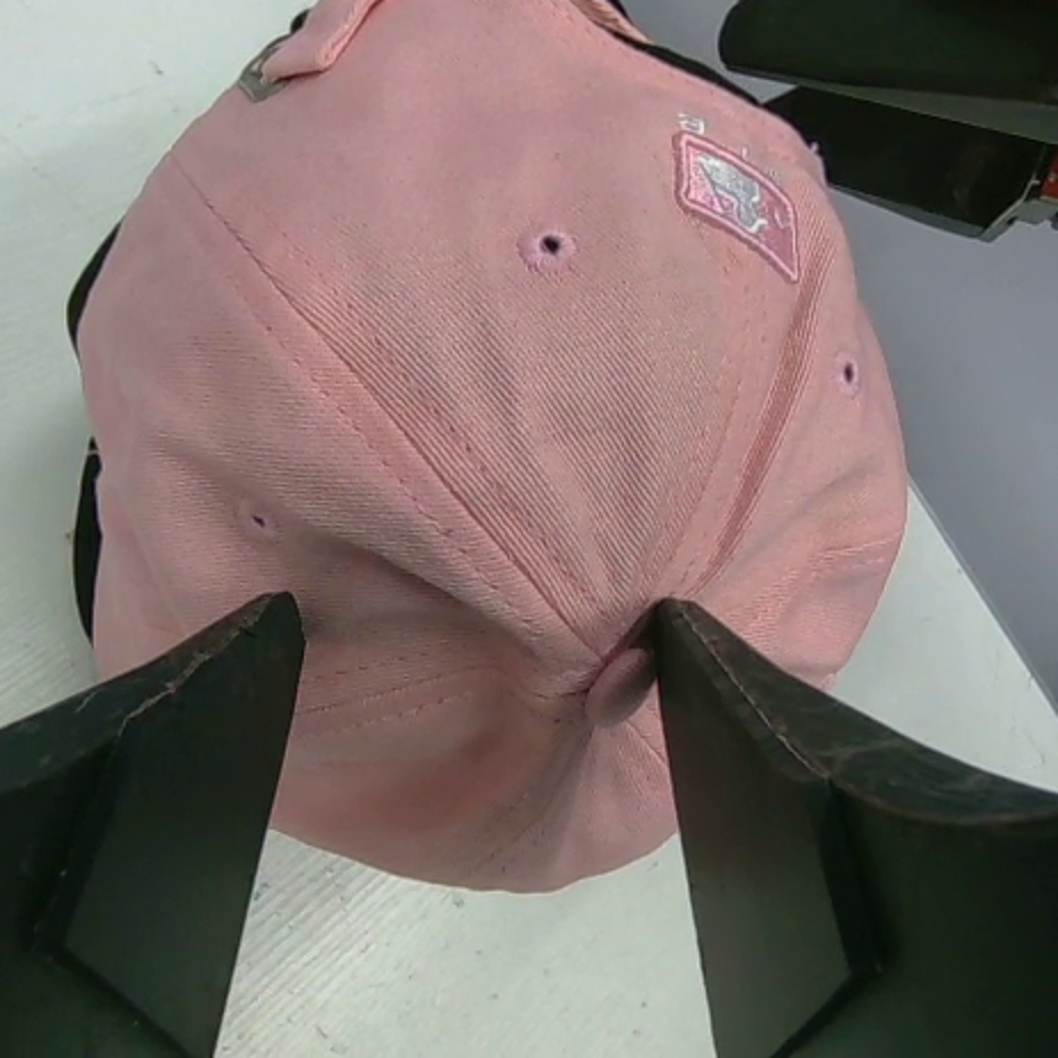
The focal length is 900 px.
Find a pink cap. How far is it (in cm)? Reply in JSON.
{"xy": [481, 350], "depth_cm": 13.2}
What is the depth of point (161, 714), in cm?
9.6
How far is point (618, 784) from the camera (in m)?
0.162
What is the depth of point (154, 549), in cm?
15.0
